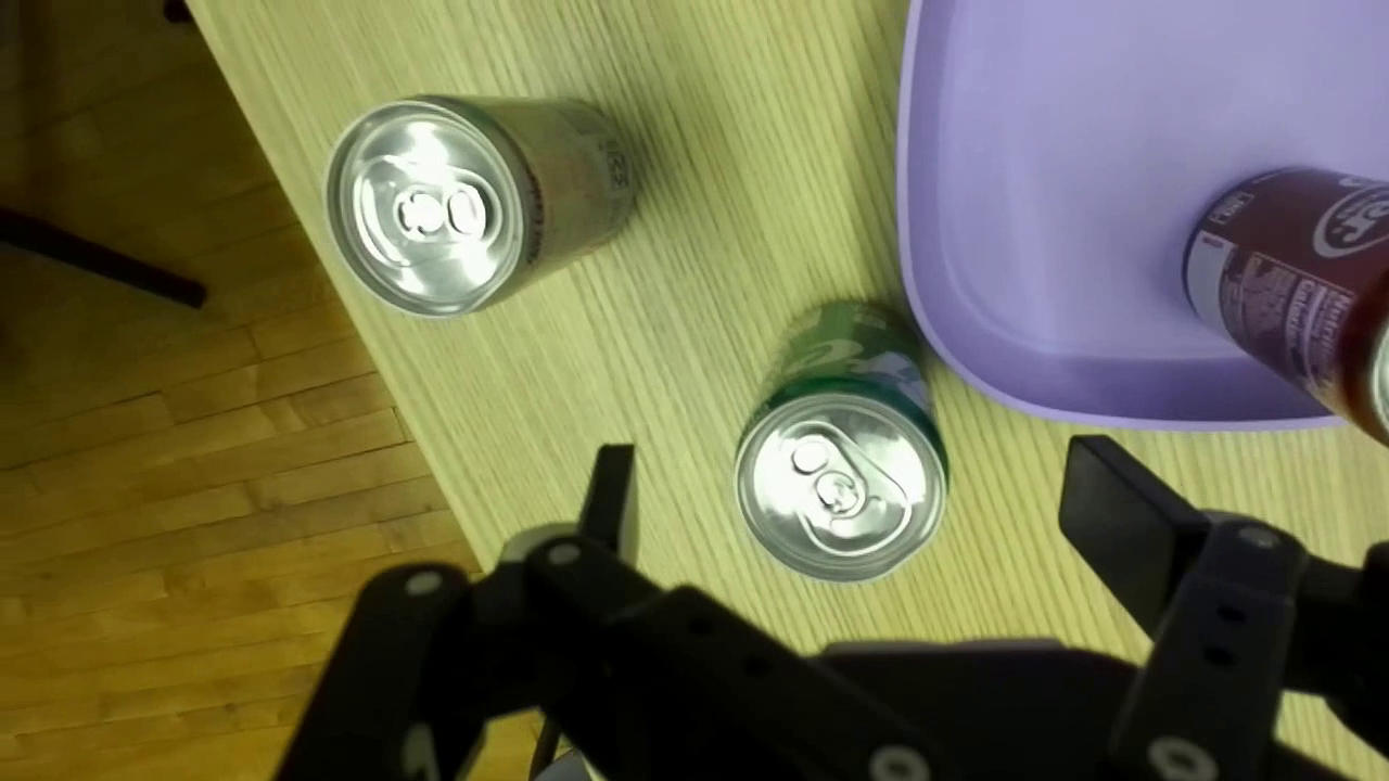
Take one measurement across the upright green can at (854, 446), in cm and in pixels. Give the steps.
Physical size ≈ 5.3 cm
Endpoints: (761, 403), (948, 490)
Apparent size = √((948 - 761)² + (490 - 403)²) = 206 px
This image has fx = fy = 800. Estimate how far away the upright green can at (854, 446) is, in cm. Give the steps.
Depth = focal length × physical size / apparent size = 800 × 5.3 / 206 = 20.6 cm
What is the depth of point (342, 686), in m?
0.090
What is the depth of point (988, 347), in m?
0.289
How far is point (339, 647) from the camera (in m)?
0.097
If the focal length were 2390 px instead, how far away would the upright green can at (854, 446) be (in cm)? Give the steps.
Depth = focal length × physical size / apparent size = 2390 × 5.3 / 206 = 61.5 cm
